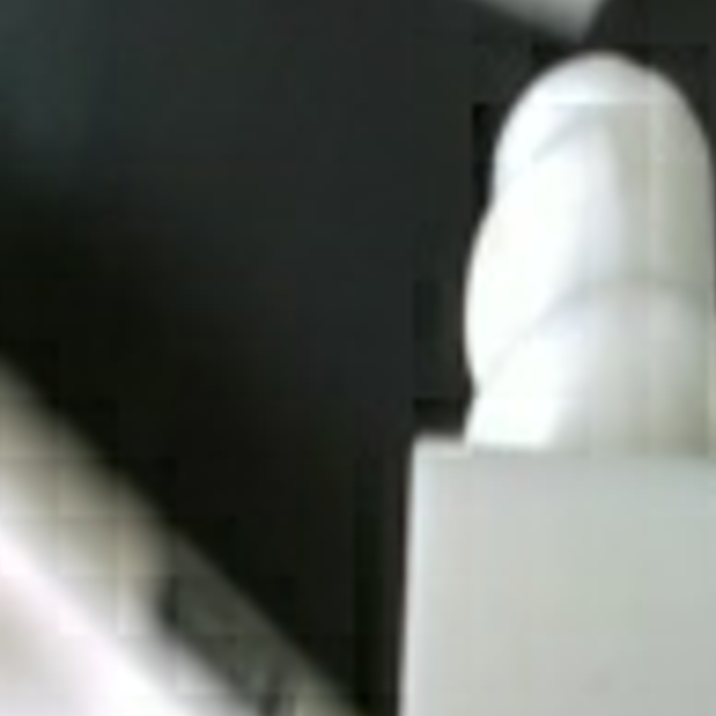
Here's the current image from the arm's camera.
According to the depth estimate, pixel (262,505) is 0.190 metres from the camera.
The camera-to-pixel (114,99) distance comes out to 0.190 metres.
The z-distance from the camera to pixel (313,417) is 0.189 metres.
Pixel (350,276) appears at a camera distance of 0.189 metres.
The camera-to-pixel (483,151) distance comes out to 0.187 metres.
